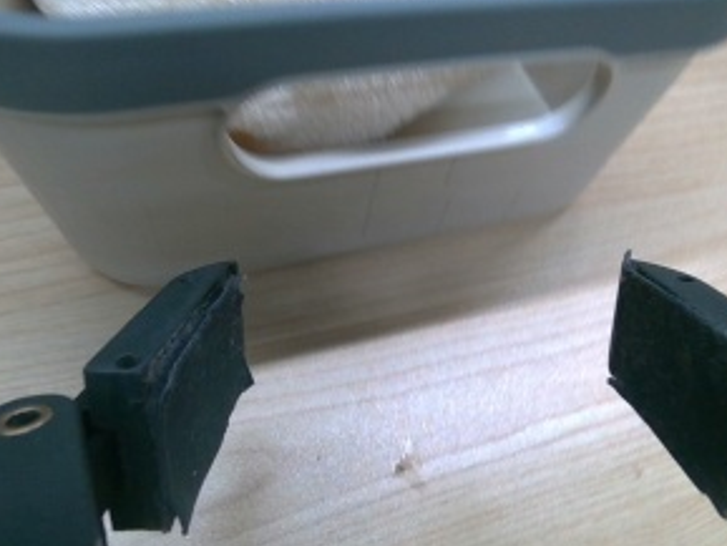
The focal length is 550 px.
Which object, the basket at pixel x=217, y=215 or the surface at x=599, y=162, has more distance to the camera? surface at x=599, y=162
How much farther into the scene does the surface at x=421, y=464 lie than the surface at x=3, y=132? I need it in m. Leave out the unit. 0.043
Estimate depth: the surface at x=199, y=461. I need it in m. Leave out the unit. 0.080
